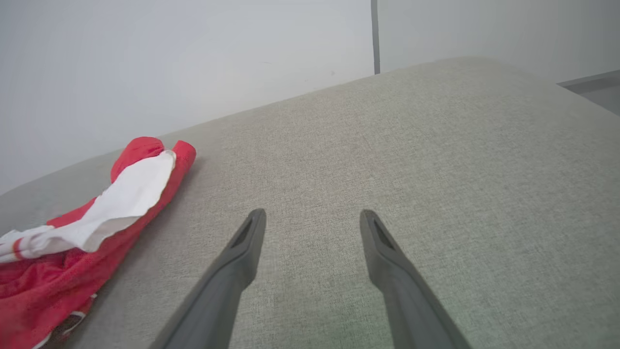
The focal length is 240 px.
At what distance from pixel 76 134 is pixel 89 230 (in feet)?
2.058

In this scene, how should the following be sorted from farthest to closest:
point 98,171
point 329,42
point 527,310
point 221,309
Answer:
1. point 329,42
2. point 98,171
3. point 527,310
4. point 221,309

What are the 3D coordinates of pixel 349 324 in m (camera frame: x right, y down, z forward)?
(0.026, 0.094, 0.147)

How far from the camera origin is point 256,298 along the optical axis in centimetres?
17.0

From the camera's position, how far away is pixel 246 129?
1.138 ft

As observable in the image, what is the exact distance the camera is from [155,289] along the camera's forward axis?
7.60 inches

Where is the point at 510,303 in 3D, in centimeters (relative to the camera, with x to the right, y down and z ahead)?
(11.9, 7.6, 13.4)

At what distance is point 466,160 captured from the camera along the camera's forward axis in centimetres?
21.2

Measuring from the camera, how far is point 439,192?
0.193 m

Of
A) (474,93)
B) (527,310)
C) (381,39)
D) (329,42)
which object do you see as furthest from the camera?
(381,39)

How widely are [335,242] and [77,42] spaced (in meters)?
0.656

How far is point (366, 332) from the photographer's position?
0.143 meters

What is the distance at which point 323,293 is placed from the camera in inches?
6.37

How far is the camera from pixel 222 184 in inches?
10.23

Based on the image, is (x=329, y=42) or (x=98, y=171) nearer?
(x=98, y=171)

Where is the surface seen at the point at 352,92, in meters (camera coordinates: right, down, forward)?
(0.067, -0.122, 0.361)

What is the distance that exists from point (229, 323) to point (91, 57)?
67.5 cm

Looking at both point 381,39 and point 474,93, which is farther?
point 381,39

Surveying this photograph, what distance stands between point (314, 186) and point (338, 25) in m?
0.447

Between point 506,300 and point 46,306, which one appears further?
point 46,306

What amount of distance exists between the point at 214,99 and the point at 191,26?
159 mm

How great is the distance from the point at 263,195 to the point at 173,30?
18.25 inches

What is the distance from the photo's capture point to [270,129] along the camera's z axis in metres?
0.328
